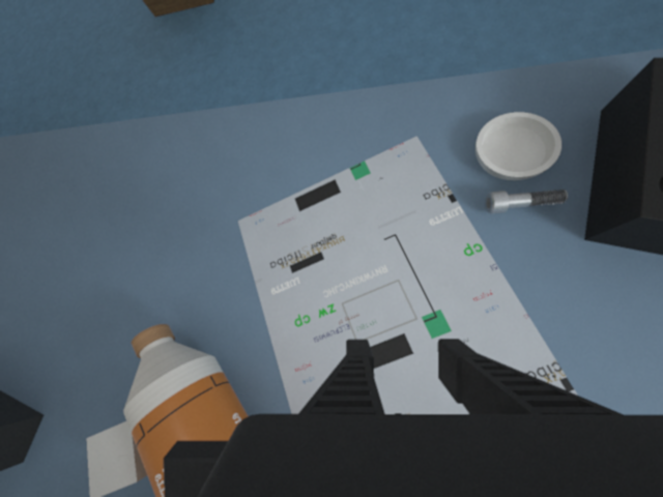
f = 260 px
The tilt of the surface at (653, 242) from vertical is 0 degrees.
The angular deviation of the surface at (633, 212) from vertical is 0 degrees.
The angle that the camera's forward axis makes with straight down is 20 degrees.
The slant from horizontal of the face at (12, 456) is 90 degrees.
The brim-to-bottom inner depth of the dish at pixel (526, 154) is 0.010 meters.
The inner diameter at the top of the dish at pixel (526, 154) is 0.056 meters.
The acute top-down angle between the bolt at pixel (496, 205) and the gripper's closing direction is 0 degrees.
